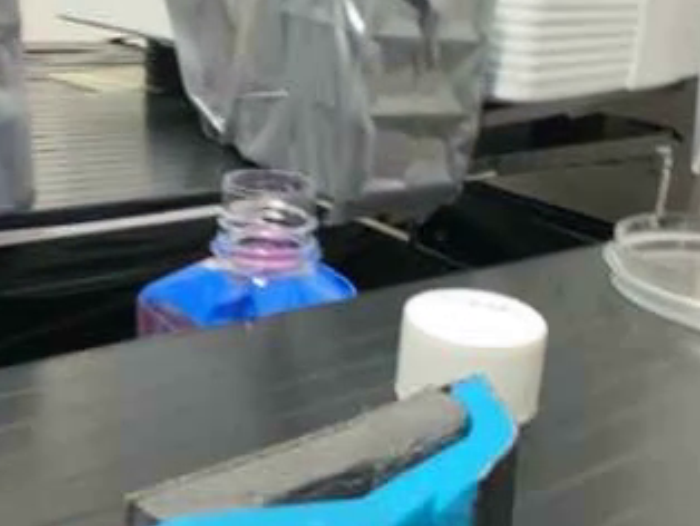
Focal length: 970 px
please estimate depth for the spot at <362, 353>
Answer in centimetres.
30.5 centimetres.
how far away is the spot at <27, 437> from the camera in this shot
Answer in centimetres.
24.5 centimetres.
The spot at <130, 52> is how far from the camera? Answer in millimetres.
889 millimetres.
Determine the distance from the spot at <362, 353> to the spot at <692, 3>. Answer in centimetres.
44.8 centimetres.
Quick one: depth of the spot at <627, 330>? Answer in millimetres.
335 millimetres.
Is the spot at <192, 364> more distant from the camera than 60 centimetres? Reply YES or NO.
NO.
